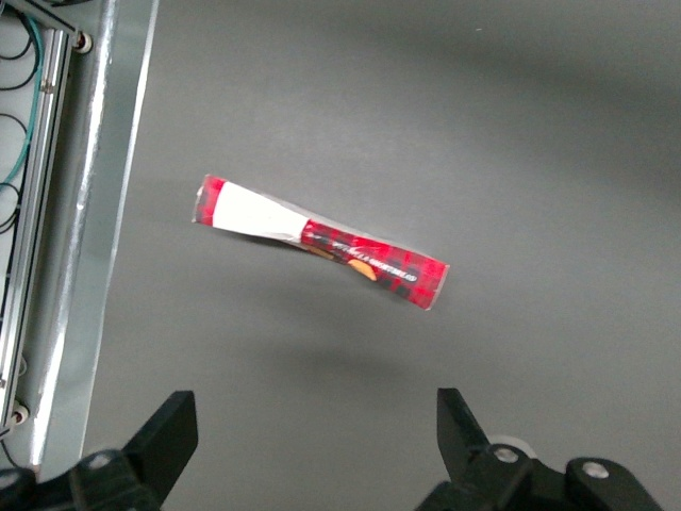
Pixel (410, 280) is 0.045 meters above the table.
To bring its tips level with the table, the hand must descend 0.283 meters.
